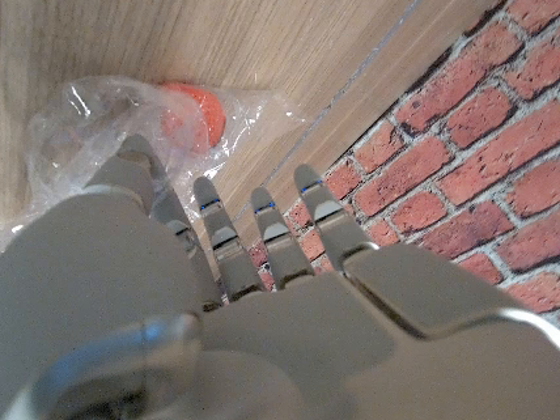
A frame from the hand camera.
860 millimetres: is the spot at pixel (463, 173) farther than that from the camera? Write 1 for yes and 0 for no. 0
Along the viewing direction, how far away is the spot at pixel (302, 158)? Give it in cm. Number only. 51.4
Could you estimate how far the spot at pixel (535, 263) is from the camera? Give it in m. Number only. 0.572
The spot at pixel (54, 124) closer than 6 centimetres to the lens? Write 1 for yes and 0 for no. 0
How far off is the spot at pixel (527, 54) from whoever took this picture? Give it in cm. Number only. 53.3
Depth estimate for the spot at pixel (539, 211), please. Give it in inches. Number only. 22.0
